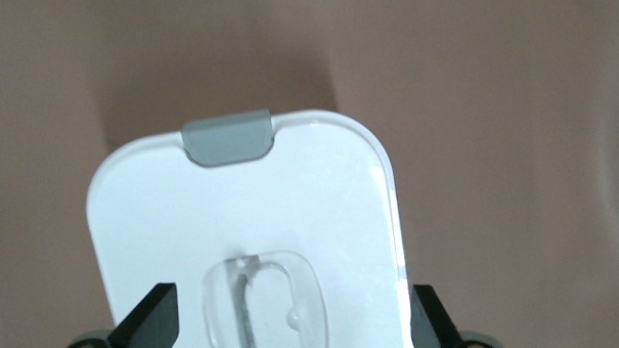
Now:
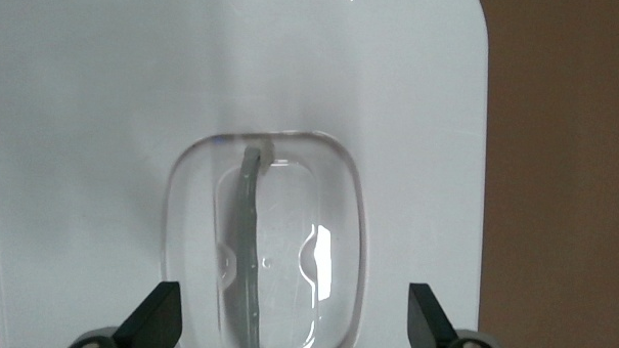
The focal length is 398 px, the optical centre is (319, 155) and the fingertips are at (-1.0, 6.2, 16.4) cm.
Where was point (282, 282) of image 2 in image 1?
[277, 334]
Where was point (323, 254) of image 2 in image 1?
[300, 315]
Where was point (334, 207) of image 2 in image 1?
[302, 287]
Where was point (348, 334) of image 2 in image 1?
out of view
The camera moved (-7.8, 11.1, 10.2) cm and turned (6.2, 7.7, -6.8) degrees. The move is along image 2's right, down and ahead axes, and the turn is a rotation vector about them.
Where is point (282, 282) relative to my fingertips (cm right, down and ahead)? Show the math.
Same point in image 1: (277, 334)
Lens distortion: small
Without the rotation = (277, 334) rotated by (-6.2, -7.7, 6.8) degrees = (192, 384)
Disparity in y = 384 − 282 = 102 px
Pixels from centre = 384 − 155 = 229 px
Depth = (focal length × move down − pixels from centre × move ahead) ÷ disparity = (398 × 11.1 − 229 × 10.2) ÷ 102 = (4417.8 − 2335.8) ÷ 102 = 2082 ÷ 102 = 20.4 cm
Right of the camera = (x − centre x) × depth ÷ focal length = (282 − 319) × 20.4 ÷ 398 = -1.9 cm
Down from the camera = (y − centre y) × depth ÷ focal length = (282 − 155) × 20.4 ÷ 398 = 6.5 cm
Offset = (right, down, depth) − fingertips = (-1.9, 6.5, 20.4) − (-1.0, 6.2, 16.4) = (-0.9, 0.3, 4.0) cm
Between the fingers? no
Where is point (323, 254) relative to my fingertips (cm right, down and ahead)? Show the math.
Same point in image 1: (300, 315)
Lens distortion: small
Without the rotation = (300, 315) rotated by (-6.2, -7.7, 6.8) degrees = (220, 364)
Disparity in y = 364 − 254 = 110 px
Pixels from centre = 364 − 155 = 209 px
Depth = (focal length × move down − pixels from centre × move ahead) ÷ disparity = (398 × 11.1 − 209 × 10.2) ÷ 110 = (4417.8 − 2131.8) ÷ 110 = 2286 ÷ 110 = 20.8 cm
Right of the camera = (x − centre x) × depth ÷ focal length = (323 − 319) × 20.8 ÷ 398 = 0.2 cm
Down from the camera = (y − centre y) × depth ÷ focal length = (254 − 155) × 20.8 ÷ 398 = 5.2 cm
Offset = (right, down, depth) − fingertips = (0.2, 5.2, 20.8) − (-1.0, 6.2, 16.4) = (1.2, -1.0, 4.4) cm
Between the fingers? no
